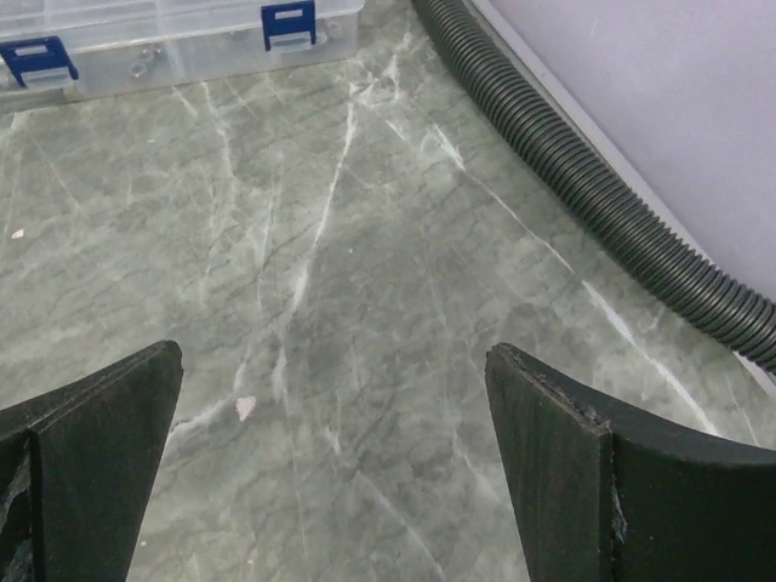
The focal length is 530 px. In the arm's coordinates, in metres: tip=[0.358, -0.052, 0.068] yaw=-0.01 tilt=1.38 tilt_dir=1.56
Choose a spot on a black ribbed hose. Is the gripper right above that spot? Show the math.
Black ribbed hose: pixel (749, 324)
Spot straight below the gripper: (339, 415)
Gap right in the image ~ 0.162 m
Gap up in the image ~ 0.034 m
Image right, in the arm's axes = (cos(yaw), sin(yaw)) = (cos(-0.01), sin(-0.01)) = (1.000, -0.010)
Image up, in the arm's axes = (-sin(yaw), cos(yaw)) = (0.010, 1.000)
Move = gap right * image right + gap up * image up = 0.162 * (1.000, -0.010) + 0.034 * (0.010, 1.000) = (0.162, 0.032) m
Goal = tip + move = (0.358, -0.052) + (0.162, 0.032) = (0.520, -0.020) m
Length of the move = sqrt(0.162**2 + 0.032**2) = 0.165 m
Lined up (within 0.02 m)? 0.165 >= 0.02, so no
